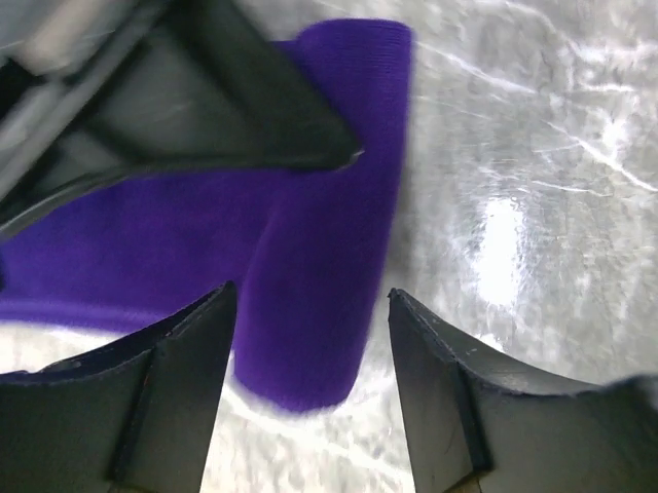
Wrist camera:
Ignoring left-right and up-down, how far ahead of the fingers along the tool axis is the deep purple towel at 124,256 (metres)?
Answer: That'd be 0.048 metres.
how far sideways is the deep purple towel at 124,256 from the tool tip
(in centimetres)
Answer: Probably 10.1 centimetres to the left.
